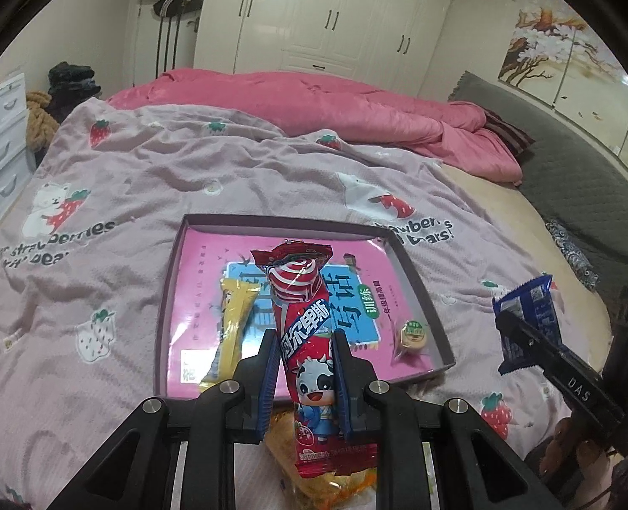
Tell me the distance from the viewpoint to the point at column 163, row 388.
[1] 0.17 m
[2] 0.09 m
[1]
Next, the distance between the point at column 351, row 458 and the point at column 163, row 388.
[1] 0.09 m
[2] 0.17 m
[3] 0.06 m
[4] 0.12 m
[2]
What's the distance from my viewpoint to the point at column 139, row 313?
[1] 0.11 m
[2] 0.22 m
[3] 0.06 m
[2]
